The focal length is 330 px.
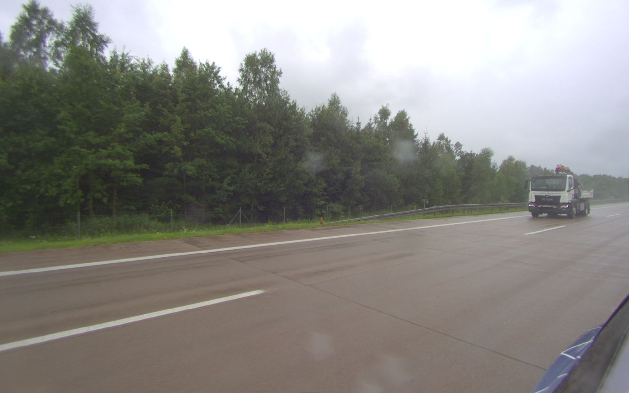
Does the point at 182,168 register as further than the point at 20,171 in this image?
Yes

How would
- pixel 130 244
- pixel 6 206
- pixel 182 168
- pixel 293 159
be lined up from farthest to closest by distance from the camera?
pixel 293 159
pixel 182 168
pixel 6 206
pixel 130 244

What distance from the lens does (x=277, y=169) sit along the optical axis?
2853 cm

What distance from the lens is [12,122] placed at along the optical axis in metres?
19.7

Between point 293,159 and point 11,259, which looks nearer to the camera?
point 11,259

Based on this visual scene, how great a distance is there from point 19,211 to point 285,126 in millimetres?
20164

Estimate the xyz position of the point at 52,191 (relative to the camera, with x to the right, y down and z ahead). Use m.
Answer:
(-15.21, -0.10, 19.22)

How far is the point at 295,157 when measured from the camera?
3177 centimetres

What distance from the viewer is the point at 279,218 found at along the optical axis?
3129 centimetres

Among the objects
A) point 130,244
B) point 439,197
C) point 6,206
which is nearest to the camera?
point 130,244

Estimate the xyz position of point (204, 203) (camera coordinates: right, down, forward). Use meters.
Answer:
(-8.68, 0.88, 26.82)

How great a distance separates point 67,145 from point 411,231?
69.8ft

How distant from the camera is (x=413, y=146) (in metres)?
52.1

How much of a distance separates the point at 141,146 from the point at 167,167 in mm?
2172

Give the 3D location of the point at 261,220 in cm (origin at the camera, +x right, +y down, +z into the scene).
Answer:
(-474, 265, 3189)

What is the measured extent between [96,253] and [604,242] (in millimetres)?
14652

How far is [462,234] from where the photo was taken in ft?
39.5

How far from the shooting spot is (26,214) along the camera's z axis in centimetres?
1977

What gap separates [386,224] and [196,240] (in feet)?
30.7

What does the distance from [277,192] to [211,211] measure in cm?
577

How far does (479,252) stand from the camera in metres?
8.39

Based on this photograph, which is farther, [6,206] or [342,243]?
[6,206]

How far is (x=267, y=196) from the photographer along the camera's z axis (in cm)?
2884
